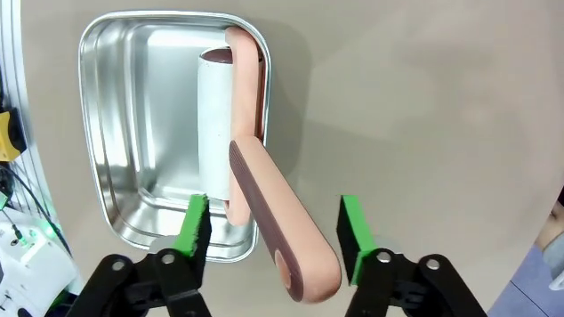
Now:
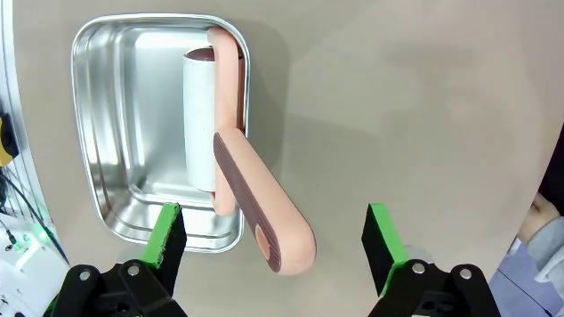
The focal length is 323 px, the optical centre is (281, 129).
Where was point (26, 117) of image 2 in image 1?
[33, 112]
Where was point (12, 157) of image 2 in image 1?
[20, 152]
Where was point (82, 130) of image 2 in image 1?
[89, 130]
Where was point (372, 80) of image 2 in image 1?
[396, 87]
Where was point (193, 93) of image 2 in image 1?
[208, 97]
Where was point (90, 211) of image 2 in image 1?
[97, 213]
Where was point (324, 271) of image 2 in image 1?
hidden
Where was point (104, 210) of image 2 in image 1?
[111, 214]
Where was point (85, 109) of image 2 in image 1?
[93, 109]
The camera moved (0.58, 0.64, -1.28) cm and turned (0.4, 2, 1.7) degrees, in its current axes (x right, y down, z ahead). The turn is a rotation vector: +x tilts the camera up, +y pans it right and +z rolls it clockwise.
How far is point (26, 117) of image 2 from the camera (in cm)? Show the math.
Match in image 1: (33, 112)
Lens distortion: too large to triangulate
Estimated depth ~ 26.1 cm
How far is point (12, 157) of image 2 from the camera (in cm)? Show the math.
Match in image 1: (20, 152)
Lens distortion: too large to triangulate
Estimated depth ~ 42.2 cm
